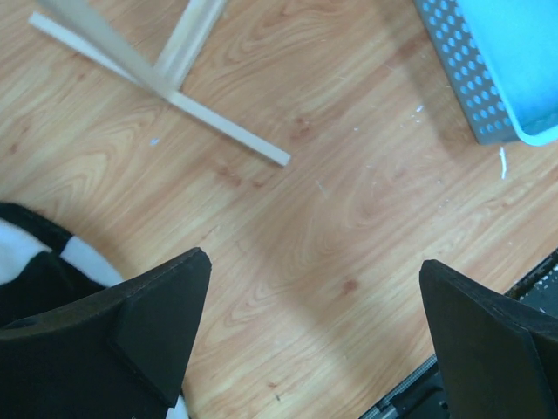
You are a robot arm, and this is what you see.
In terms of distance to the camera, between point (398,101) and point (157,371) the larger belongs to point (398,101).
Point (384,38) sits 38 centimetres from the camera.
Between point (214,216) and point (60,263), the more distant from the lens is point (214,216).
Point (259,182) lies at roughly 39 centimetres from the camera.
